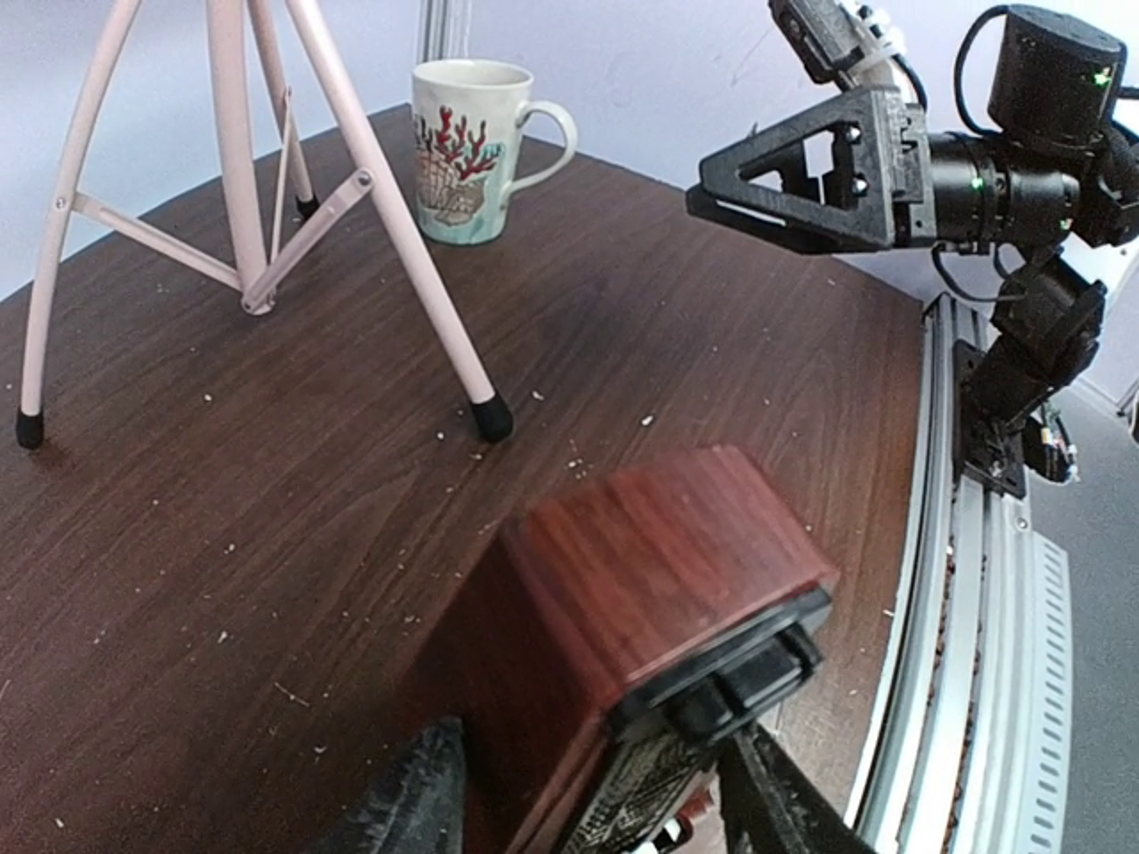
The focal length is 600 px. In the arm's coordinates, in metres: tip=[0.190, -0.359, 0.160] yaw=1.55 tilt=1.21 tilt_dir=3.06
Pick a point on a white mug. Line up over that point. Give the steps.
White mug: at (472, 105)
Spot straight below the gripper: (592, 750)
Error right in the image: about -0.087 m
Error up in the image: about 0.402 m
Image right, in the arm's axes = (cos(yaw), sin(yaw)) = (cos(1.55), sin(1.55)) = (0.021, 1.000)
Image up, in the arm's axes = (-sin(yaw), cos(yaw)) = (-1.000, 0.021)
Move = error right * image right + error up * image up = -0.087 * (0.021, 1.000) + 0.402 * (-1.000, 0.021) = (-0.404, -0.079) m
New position = tip + move = (0.190, -0.359) + (-0.404, -0.079) = (-0.214, -0.438) m
Distance to move = sqrt((-0.404)^2 + (-0.079)^2) = 0.412 m
Already lined up (within 0.02 m)? 0.412 >= 0.02, so no
